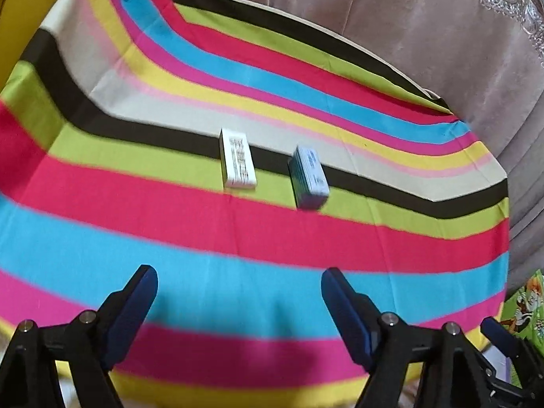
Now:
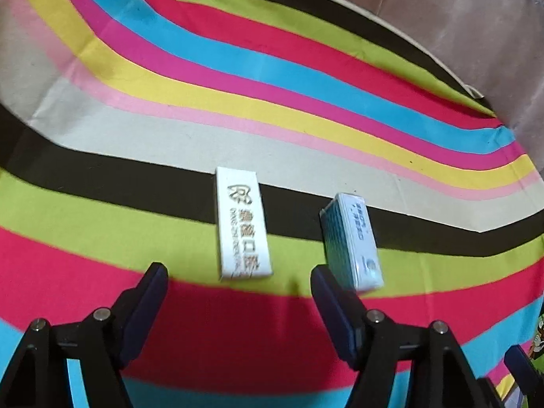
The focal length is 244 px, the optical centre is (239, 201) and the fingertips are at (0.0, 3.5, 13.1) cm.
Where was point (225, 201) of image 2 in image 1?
[227, 144]
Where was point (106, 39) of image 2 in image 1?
[140, 46]
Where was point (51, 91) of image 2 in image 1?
[104, 76]
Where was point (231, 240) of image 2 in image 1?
[232, 163]
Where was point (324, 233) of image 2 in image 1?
[290, 172]
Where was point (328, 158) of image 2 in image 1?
[296, 135]
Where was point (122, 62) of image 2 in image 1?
[150, 65]
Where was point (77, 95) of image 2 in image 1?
[121, 83]
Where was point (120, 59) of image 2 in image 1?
[149, 62]
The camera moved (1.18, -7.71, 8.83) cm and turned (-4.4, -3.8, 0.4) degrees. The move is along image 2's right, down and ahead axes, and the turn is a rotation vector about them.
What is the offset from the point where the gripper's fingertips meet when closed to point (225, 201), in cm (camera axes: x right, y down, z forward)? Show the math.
Same point in image 1: (227, 144)
Lens distortion: small
Corrected for the turn = (227, 144) rotated by (4.4, 3.8, -0.4) degrees = (243, 124)
Shift in y = 124 - 201 = -77 px
Pixels from centre = 124 - 201 = -77 px
Depth = (focal length * move down - pixels from centre * move ahead) / shift = (244 * (-7.71) - (-77) * 8.83) / (-77) = (-1881.24 - (-679.91)) / (-77) = -1201.33 / (-77) = 15.6 cm
Right of the camera = (x - centre x) * depth / focal length = (225 - 239) * 15.6 / 244 = -0.9 cm
Down from the camera = (y - centre y) * depth / focal length = (201 - 201) * 15.6 / 244 = 0.0 cm
From the fingertips = (right, down, depth) - fingertips = (-0.9, 0.0, 15.6) - (0.0, 3.5, 13.1) = (-0.9, -3.5, 2.5) cm
If I closed now, would that point be between the fingertips? no
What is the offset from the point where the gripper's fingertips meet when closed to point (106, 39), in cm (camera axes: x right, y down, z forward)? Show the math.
Same point in image 1: (140, 46)
Lens distortion: too large to triangulate
Depth by eye ≈ 19.4 cm
Right of the camera ≈ -14.7 cm
Down from the camera ≈ -17.9 cm
From the fingertips = (right, down, depth) - fingertips = (-14.7, -17.9, 19.4) - (0.0, 3.5, 13.1) = (-14.7, -21.4, 6.3) cm
If I closed now, would that point be between the fingertips? no
